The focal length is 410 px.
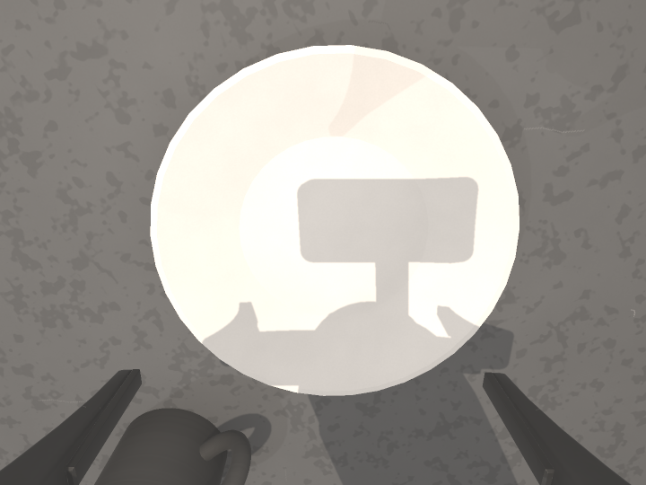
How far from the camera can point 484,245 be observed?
198mm

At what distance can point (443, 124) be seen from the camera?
0.18 meters

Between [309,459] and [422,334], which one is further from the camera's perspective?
[309,459]

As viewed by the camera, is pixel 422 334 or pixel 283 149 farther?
pixel 422 334

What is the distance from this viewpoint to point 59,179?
204mm

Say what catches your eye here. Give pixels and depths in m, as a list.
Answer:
- plate [335,220]: 0.207 m

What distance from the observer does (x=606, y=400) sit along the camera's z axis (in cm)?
25.1

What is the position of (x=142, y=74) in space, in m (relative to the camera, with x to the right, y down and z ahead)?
(-0.083, -0.076, 0.188)

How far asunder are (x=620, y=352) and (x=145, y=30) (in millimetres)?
303

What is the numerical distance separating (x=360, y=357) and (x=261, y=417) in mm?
81

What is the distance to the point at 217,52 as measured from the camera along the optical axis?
18.5 centimetres

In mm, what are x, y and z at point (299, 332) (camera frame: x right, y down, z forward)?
(-13, 49, 224)

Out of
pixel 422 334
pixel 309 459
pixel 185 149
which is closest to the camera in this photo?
pixel 185 149

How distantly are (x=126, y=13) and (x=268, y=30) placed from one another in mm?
62

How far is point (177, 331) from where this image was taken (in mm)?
233

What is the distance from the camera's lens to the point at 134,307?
8.97 inches

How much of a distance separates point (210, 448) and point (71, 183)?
6.30 inches

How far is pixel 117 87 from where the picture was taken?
189mm
